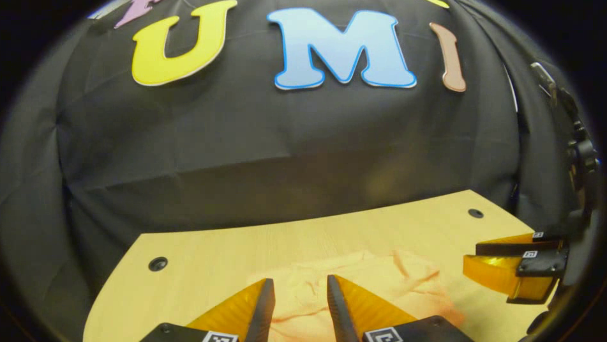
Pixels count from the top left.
Quick one: depth of pixel <190, 315>?

The estimated depth of pixel <190, 315> from the camera is 0.217 metres.

What's the distance from my viewpoint to pixel <182, 156>?

Looking through the camera, pixel <182, 156> is about 0.472 metres away.

How far away does pixel <451, 194> sit from the point where this was shot?

In this image, the depth of pixel <451, 194> is roughly 0.569 metres.

Depth of pixel <329, 215> from the viewer?

The image puts pixel <329, 215> at a depth of 0.542 metres.

How much distance lies between pixel <240, 155> and pixel <268, 231>, point to point?

A straight line from pixel <240, 155> to pixel <268, 231> would be 0.225 metres long.

Report the depth value at pixel <240, 155>.

Pixel <240, 155> appears at a camera distance of 0.487 metres.

Give me the direct distance from pixel <451, 194> to pixel <329, 215>.

Taking depth into account, pixel <451, 194> and pixel <329, 215> are 0.449 metres apart.

